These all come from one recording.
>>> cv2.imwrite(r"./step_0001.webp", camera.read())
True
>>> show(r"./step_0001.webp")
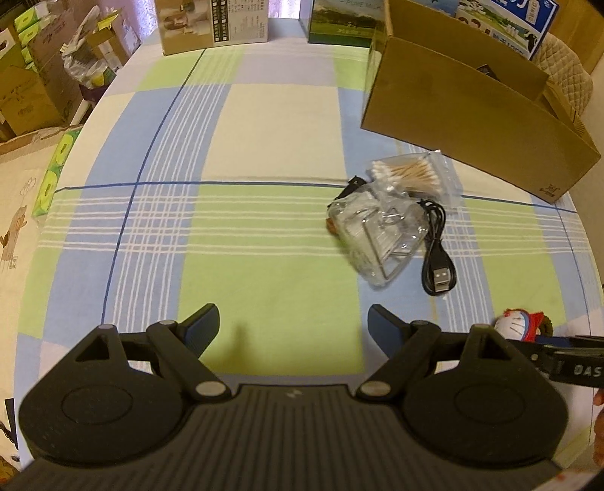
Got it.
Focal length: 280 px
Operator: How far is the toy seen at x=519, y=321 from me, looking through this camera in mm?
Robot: The depth is 183mm.
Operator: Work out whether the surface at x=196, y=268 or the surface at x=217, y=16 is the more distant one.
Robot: The surface at x=217, y=16 is more distant.
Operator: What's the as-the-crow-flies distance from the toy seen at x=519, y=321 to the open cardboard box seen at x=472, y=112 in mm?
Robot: They're about 218mm apart.
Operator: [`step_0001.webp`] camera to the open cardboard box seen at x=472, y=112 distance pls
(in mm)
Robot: 239mm or so.
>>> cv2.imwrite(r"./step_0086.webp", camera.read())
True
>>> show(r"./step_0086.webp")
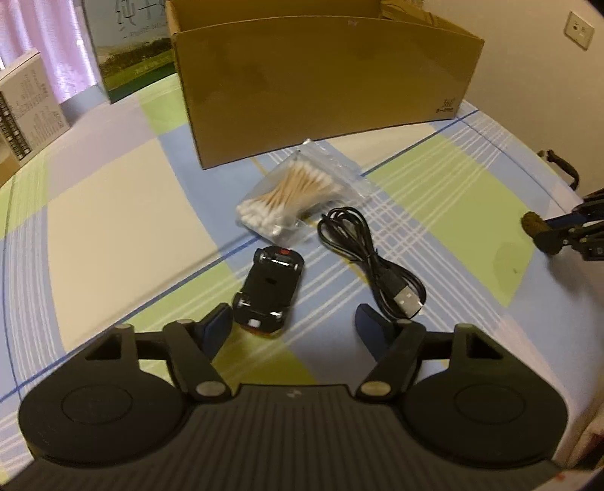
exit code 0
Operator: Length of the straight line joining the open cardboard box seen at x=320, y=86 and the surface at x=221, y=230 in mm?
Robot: I'd say 144mm.
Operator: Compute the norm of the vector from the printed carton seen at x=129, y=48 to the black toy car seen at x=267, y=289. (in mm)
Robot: Straight line: 377mm.
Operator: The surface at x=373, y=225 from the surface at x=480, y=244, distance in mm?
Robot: That's roughly 105mm.
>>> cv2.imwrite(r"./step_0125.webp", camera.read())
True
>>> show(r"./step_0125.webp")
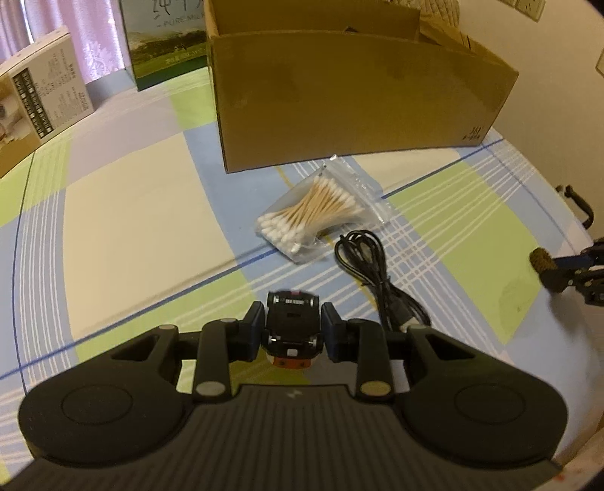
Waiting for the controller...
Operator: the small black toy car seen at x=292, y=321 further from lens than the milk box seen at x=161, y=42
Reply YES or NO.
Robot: NO.
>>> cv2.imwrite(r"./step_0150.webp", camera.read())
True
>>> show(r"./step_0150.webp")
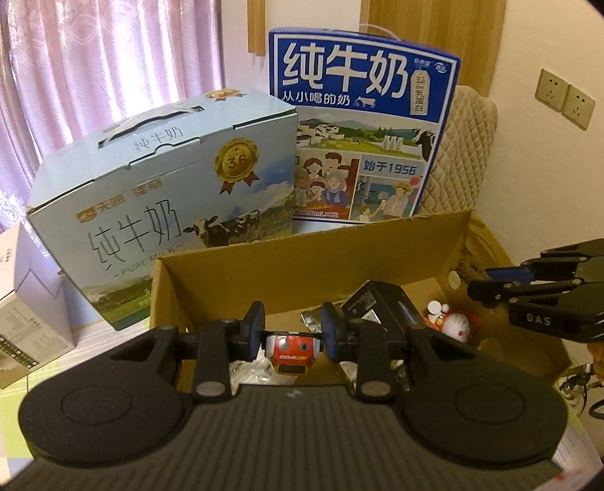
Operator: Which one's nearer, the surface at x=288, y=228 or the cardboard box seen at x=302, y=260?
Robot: Going with the cardboard box seen at x=302, y=260.
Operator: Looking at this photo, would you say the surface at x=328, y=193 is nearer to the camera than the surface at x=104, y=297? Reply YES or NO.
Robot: NO.
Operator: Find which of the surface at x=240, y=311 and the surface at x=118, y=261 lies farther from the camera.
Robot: The surface at x=240, y=311 sits farther back.
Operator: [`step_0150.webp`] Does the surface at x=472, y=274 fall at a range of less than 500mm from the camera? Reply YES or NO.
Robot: YES.
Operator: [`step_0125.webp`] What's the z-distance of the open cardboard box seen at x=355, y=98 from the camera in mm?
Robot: Roughly 208mm from the viewpoint.
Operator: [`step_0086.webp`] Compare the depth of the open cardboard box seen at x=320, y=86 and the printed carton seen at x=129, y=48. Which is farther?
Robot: The printed carton, by depth.
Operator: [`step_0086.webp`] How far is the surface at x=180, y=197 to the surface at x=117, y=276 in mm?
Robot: I get 85mm.
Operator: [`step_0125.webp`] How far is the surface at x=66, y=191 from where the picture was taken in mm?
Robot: It's 222mm away.
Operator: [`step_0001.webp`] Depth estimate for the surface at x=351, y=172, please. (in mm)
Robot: Approximately 284mm.
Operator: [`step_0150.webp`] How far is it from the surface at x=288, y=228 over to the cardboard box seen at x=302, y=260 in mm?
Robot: My estimate is 123mm.
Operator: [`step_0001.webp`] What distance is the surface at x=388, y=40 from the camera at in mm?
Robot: That's 202mm.
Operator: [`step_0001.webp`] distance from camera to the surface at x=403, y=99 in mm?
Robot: Roughly 258mm.
